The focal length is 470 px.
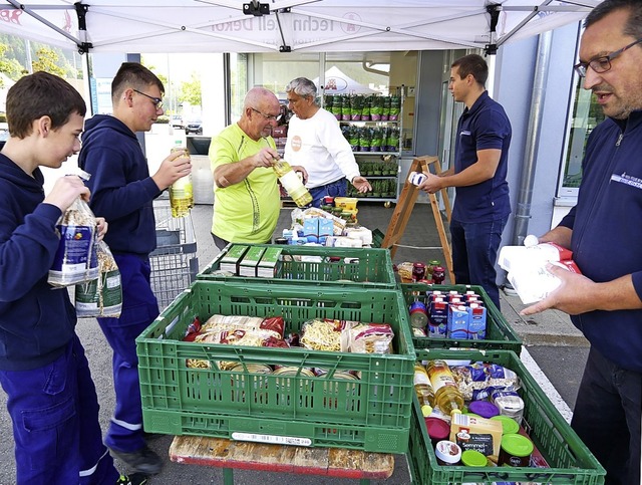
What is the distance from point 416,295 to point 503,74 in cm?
315

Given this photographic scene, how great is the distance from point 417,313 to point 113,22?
13.1 feet

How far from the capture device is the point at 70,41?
4488mm

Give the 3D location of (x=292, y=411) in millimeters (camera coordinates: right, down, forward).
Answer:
(-93, 549, 1528)

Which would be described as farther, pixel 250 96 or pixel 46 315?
pixel 250 96

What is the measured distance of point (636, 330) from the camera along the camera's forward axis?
61.6 inches

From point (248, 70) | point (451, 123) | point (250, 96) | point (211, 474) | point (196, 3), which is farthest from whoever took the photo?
point (248, 70)

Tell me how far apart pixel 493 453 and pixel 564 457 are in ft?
0.78

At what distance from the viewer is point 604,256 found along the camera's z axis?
162cm

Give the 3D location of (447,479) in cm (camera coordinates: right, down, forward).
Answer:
(39, 72, 143)

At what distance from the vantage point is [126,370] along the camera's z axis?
8.36ft

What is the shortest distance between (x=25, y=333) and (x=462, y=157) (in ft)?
10.8

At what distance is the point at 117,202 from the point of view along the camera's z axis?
7.36 feet

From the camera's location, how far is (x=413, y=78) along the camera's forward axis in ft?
35.3

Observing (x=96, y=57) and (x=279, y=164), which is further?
(x=96, y=57)

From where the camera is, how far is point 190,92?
24391mm

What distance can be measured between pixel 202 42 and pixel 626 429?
466 centimetres

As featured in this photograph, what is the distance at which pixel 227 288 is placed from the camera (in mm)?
2164

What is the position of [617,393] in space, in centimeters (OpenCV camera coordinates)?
(114, 58, 180)

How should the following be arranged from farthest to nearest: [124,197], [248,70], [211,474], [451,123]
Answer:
[248,70] > [451,123] > [211,474] > [124,197]

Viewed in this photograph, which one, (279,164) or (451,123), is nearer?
(279,164)

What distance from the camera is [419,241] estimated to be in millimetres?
7492

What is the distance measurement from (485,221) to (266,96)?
1.96 metres
